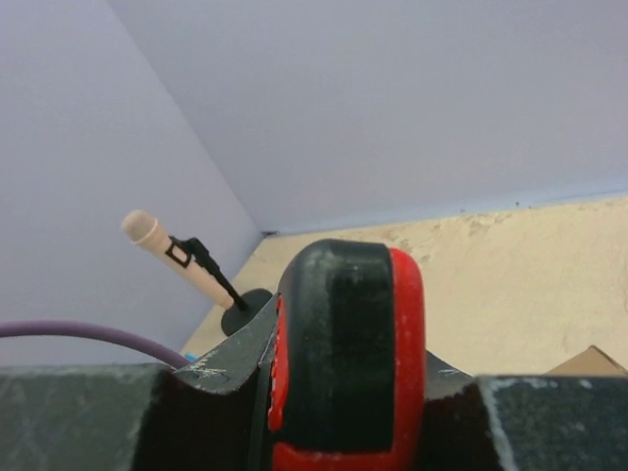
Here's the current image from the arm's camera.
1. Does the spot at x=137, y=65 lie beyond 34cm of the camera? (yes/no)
Yes.
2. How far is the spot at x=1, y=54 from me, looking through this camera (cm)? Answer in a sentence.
The estimated depth of the spot at x=1, y=54 from the camera is 65.9cm.
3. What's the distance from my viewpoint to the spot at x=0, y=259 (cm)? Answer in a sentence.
The spot at x=0, y=259 lies at roughly 63.2cm from the camera.
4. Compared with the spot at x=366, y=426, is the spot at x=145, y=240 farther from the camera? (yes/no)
Yes.
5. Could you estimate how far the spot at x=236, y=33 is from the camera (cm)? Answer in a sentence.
From the lens, the spot at x=236, y=33 is about 72.3cm away.
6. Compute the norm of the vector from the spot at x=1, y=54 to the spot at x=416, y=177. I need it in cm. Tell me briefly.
Straight-line distance, the spot at x=1, y=54 to the spot at x=416, y=177: 69.3cm.
